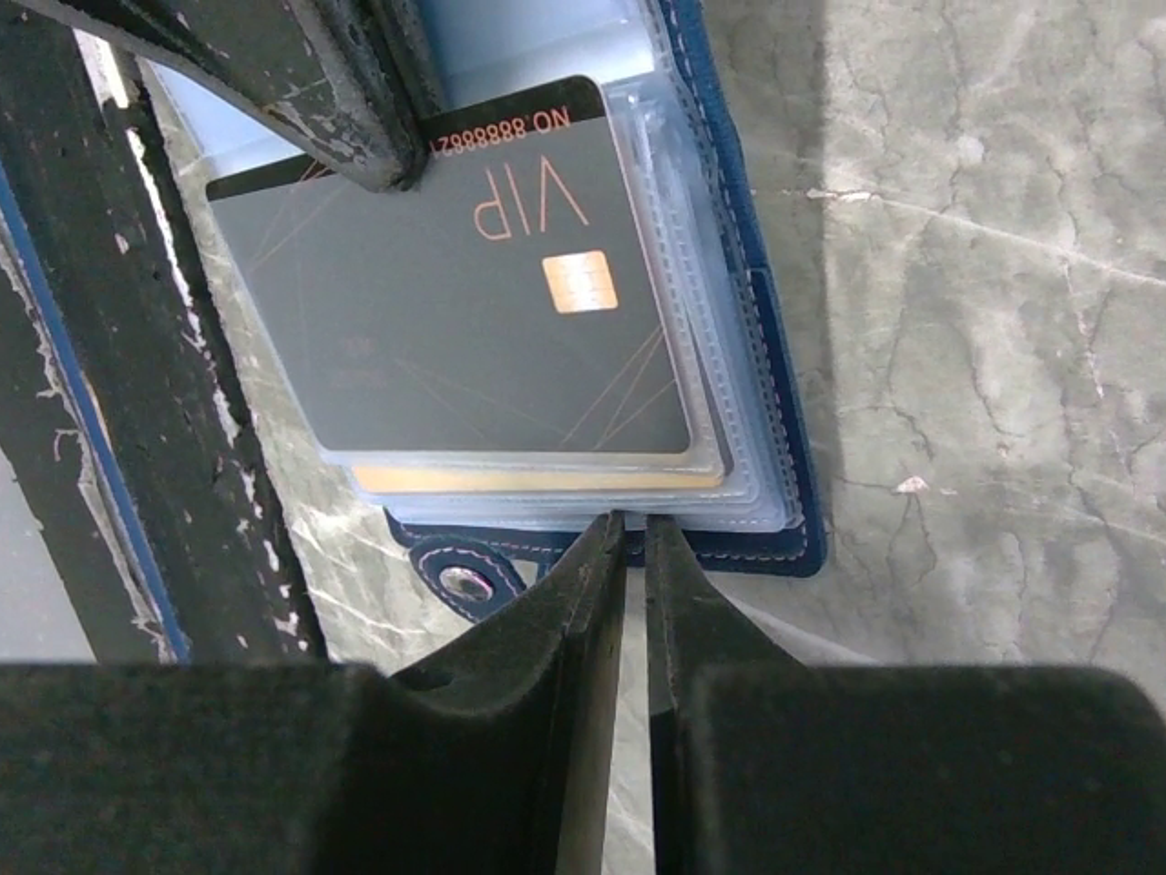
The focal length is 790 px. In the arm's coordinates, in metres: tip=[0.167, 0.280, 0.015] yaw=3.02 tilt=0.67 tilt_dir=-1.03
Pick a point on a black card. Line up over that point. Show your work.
Black card: at (454, 299)
Going straight down, the gripper lands at: (651, 517)
Gap right in the picture ≈ -0.023 m
Gap up in the picture ≈ 0.045 m
Picture right, in the arm's axes = (cos(yaw), sin(yaw)) = (cos(3.02), sin(3.02)) = (-0.993, 0.121)
Picture up, in the arm's axes = (-sin(yaw), cos(yaw)) = (-0.121, -0.993)
Move = gap right · picture right + gap up · picture up = -0.023 · (-0.993, 0.121) + 0.045 · (-0.121, -0.993) = (0.017, -0.047) m
New position = tip + move = (0.167, 0.280) + (0.017, -0.047) = (0.184, 0.233) m
Distance to move = √(0.017² + (-0.047)²) = 0.050 m
Lined up already (within 0.02 m)? 0.050 ≥ 0.02, so no
